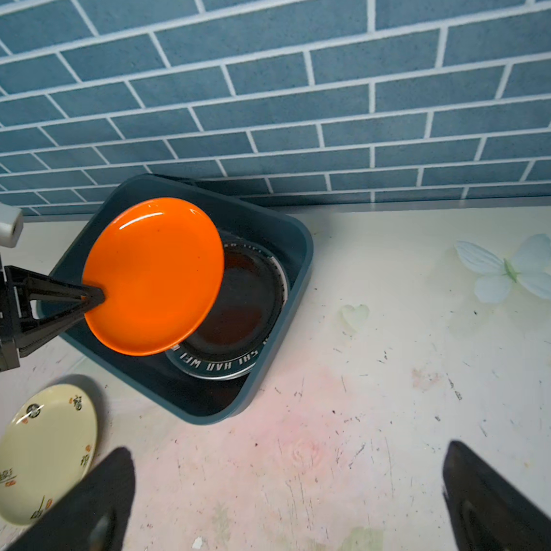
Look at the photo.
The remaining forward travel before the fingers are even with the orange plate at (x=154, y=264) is 25 centimeters.
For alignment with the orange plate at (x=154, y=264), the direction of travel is left.
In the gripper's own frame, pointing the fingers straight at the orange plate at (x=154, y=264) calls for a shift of 14 centimeters to the left and 6 centimeters down.
